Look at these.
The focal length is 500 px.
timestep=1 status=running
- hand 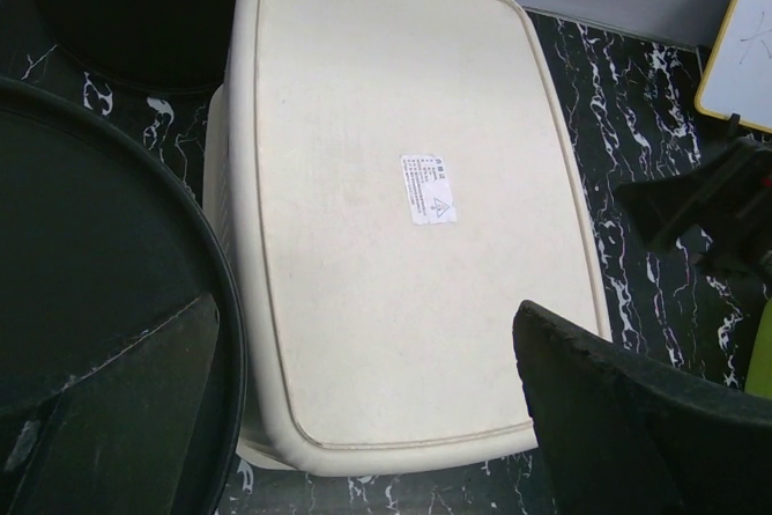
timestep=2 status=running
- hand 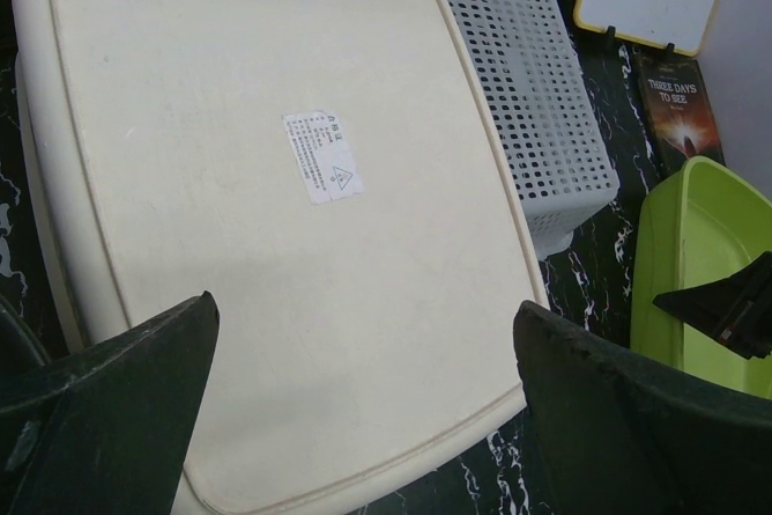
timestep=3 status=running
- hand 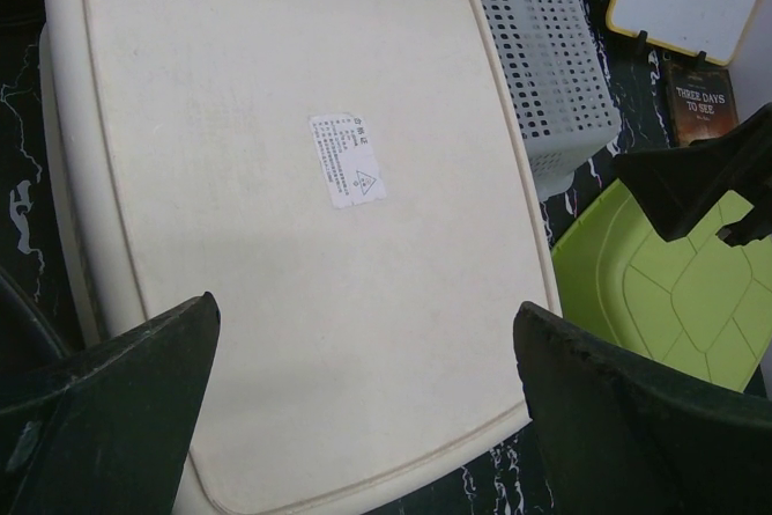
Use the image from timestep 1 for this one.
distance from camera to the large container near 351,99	12.6 in.
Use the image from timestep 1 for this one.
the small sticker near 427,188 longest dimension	1.8 in.
